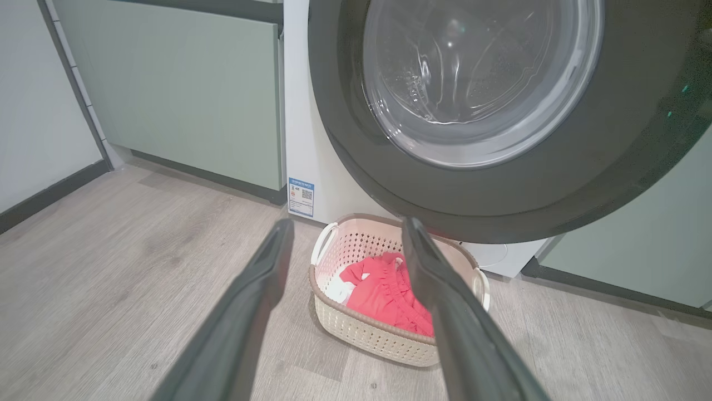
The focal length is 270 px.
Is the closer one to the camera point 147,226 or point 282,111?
point 282,111

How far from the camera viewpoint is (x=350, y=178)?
63.2 cm

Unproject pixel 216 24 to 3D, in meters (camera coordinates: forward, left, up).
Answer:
(0.514, 0.270, 0.362)

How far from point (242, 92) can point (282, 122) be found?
0.336 feet

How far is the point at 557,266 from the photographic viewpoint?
64.2 centimetres

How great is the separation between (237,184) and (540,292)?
2.949ft

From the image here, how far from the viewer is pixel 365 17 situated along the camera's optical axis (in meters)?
0.432

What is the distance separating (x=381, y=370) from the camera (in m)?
0.510

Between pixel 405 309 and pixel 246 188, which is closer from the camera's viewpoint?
pixel 405 309

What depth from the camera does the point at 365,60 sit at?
477 millimetres

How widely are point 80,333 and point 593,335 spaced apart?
1.102 meters

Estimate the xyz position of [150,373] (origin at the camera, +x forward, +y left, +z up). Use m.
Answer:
(0.458, 0.358, -0.282)

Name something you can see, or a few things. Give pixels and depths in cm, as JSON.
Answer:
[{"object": "basket", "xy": [367, 335], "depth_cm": 46.1}]

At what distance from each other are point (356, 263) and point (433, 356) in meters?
0.261

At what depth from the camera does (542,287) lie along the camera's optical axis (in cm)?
72.6

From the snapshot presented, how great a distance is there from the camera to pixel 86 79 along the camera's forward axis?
0.678 m

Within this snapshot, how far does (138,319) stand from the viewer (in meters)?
0.527
